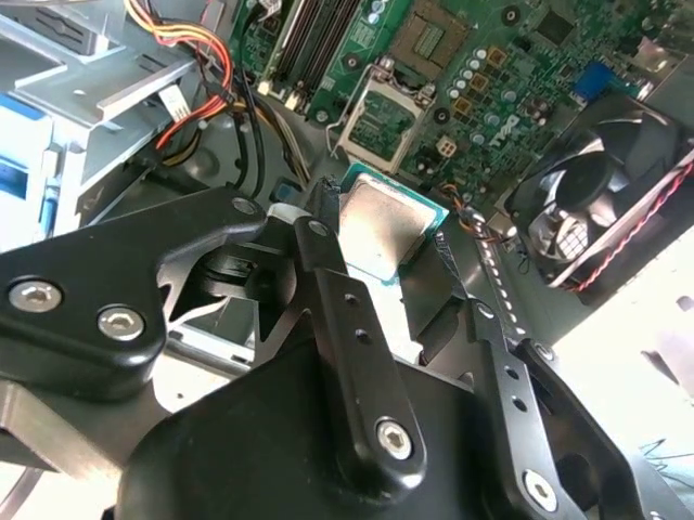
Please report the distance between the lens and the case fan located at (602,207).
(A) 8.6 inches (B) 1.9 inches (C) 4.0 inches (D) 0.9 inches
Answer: A
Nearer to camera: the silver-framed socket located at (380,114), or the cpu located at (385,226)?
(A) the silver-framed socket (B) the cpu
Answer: B
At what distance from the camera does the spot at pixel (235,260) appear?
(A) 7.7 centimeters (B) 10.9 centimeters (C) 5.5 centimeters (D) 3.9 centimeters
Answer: B
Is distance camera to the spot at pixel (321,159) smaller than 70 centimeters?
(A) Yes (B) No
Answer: A
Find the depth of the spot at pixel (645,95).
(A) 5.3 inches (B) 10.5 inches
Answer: B
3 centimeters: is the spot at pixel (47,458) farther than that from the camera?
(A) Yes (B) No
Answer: A
